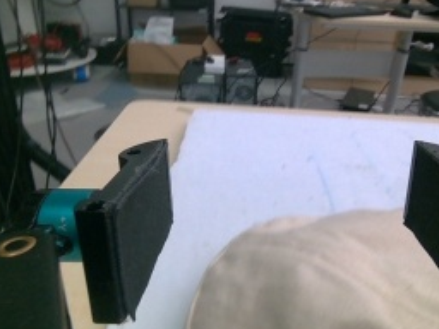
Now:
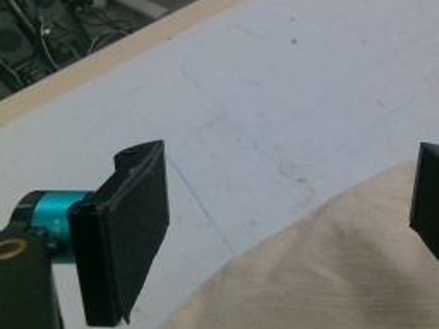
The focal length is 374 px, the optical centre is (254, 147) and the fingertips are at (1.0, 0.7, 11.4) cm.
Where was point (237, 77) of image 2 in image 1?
[391, 154]
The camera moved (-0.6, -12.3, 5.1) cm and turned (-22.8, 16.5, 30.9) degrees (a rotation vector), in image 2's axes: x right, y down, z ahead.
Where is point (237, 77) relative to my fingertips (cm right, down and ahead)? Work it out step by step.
Match in image 1: (391, 154)
Lens distortion: small
Corrected for the turn = (391, 154) rotated by (22.8, -16.5, -30.9) degrees = (232, -40)
Parallax in y = -40 − 77 = -117 px
Pixels from centre = -40 − 147 = -187 px
Depth = (focal length × move down − pixels from centre × move ahead) / parallax = (374 × (-12.3) − (-187) × 5.1) / (-117) = (-4600.2 − (-953.7)) / (-117) = -3646.5 / (-117) = 31.2 cm
Right of the camera = (x − centre x) × depth / focal length = (237 − 254) × 31.2 / 374 = -1.4 cm
Down from the camera = (y − centre y) × depth / focal length = (77 − 147) × 31.2 / 374 = -5.8 cm
Offset = (right, down, depth) − fingertips = (-1.4, -5.8, 31.2) − (1.0, 0.7, 11.4) = (-2.4, -6.5, 19.8) cm
If I closed now, would that point be between the fingertips? no
